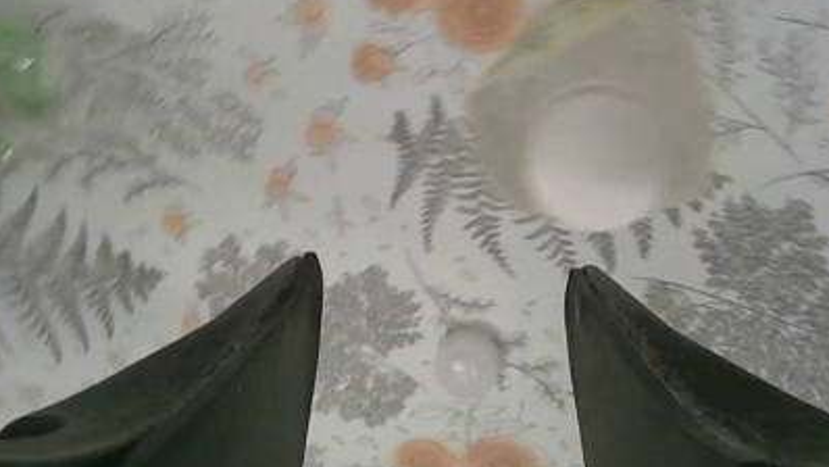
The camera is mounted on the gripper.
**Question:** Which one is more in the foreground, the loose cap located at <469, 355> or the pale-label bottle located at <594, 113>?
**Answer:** The pale-label bottle, by the look of it.

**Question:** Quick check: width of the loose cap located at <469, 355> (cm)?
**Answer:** Somewhere near 3.4 cm.

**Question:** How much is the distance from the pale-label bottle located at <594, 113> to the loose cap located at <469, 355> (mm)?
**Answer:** About 274 mm apart.

